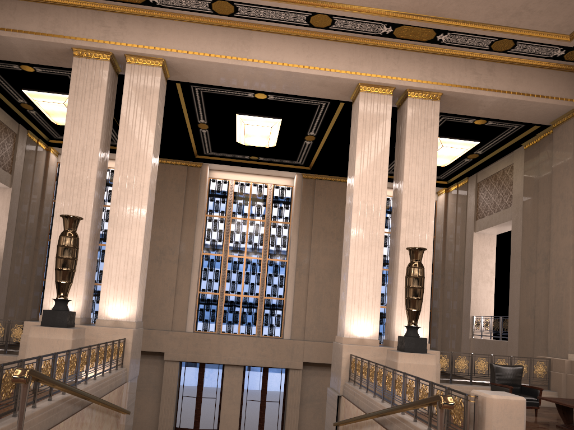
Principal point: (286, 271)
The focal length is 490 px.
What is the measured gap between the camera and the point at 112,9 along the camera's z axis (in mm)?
9722

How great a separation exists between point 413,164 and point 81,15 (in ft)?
23.8

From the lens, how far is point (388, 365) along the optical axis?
8726mm

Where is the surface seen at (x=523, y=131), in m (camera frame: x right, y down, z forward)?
(5.97, -3.53, 12.45)

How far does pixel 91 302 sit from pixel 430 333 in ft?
39.0

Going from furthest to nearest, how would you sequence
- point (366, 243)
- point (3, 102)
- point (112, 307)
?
point (3, 102) → point (366, 243) → point (112, 307)

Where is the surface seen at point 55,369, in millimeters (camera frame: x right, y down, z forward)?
(-2622, 1106, 5587)

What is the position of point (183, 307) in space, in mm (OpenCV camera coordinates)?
(-3383, 1180, 16154)

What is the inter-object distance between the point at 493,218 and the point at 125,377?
10912 millimetres

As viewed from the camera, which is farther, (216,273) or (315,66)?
(216,273)

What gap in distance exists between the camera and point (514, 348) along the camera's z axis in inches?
494

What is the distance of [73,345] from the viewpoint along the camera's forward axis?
7806mm

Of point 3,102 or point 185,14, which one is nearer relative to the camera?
point 185,14

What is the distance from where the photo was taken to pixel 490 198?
14.6 meters

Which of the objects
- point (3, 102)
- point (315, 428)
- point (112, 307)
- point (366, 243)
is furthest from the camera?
point (315, 428)

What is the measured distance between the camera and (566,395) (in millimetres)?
9875

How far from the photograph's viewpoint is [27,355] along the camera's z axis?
25.1 ft

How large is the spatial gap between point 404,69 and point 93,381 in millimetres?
8400

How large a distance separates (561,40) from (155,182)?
28.3 feet

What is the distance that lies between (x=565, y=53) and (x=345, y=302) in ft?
22.5

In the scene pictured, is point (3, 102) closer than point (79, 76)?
No

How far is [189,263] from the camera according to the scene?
16.3m

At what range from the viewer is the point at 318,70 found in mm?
10051
